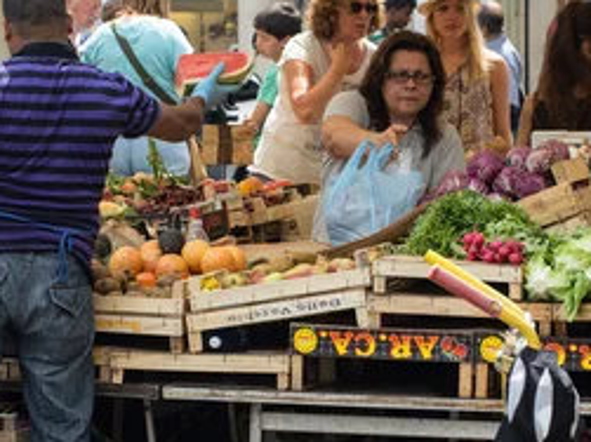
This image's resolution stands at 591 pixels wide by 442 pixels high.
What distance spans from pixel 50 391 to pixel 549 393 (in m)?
3.91

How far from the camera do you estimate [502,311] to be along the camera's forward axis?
819cm

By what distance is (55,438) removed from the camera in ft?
39.2

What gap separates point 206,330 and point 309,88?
3522 millimetres

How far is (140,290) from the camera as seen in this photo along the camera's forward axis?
12.4 m

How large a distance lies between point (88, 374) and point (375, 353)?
1.01m

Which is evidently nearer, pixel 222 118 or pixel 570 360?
pixel 570 360

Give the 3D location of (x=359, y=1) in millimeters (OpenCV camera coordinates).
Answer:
(277, -959, 15576)

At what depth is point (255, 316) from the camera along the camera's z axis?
1199cm

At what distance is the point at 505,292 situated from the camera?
11736mm

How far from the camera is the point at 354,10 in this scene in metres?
15.5

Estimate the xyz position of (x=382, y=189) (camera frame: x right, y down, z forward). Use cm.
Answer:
(32, -12, 1329)

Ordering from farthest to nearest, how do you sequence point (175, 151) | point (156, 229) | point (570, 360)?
point (175, 151) > point (156, 229) > point (570, 360)

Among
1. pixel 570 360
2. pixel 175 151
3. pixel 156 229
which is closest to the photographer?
pixel 570 360

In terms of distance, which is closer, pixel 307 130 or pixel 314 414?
pixel 314 414

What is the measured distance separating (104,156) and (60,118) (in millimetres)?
324

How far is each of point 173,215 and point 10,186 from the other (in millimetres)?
2476

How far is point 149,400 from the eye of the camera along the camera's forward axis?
12286 mm

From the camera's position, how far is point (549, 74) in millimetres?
15479

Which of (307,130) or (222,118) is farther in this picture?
(222,118)

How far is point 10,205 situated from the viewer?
11747 mm

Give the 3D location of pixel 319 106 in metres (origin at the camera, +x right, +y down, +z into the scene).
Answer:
(0.10, -0.49, 15.47)

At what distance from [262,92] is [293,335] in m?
7.15
